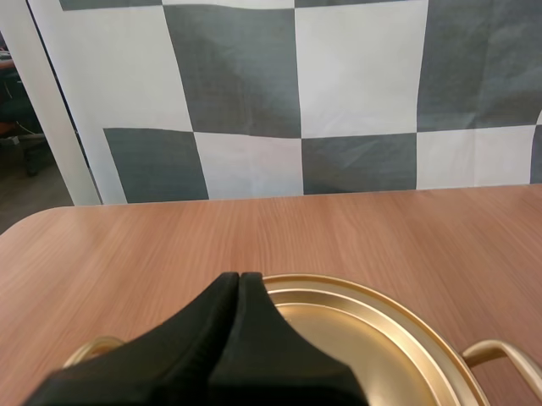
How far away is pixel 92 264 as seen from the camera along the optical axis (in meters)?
0.362

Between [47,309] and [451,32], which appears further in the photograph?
[451,32]

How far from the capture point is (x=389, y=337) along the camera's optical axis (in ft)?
0.628

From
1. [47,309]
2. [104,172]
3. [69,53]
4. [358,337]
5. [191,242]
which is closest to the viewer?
[358,337]

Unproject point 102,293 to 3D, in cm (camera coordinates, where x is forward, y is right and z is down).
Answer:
(32.1, -17.2, 9.0)

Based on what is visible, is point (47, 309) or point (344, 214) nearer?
point (47, 309)

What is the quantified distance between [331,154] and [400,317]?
0.976 feet

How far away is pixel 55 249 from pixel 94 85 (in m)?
0.239

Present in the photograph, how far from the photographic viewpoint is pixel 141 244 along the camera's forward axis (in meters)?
0.387

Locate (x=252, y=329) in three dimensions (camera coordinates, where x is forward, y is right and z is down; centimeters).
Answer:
(7.4, -0.5, 2.9)

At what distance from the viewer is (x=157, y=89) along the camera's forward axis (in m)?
0.451

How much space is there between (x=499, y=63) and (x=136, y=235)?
50.0cm

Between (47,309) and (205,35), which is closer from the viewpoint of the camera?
(47,309)

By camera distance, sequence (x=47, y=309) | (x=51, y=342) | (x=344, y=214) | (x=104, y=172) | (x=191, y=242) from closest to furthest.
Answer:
(x=51, y=342), (x=47, y=309), (x=191, y=242), (x=344, y=214), (x=104, y=172)

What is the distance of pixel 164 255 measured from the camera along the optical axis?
366 mm

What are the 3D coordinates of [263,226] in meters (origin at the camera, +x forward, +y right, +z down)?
(0.401, -0.016, 0.029)

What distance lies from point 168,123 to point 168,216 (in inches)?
5.54

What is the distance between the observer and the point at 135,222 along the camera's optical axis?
42.9cm

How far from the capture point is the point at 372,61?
1.359ft

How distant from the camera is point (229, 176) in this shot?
1.658 ft

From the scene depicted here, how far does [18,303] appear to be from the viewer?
31.7cm

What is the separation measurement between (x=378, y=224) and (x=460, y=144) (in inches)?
7.04

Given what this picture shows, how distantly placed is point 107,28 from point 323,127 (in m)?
0.308
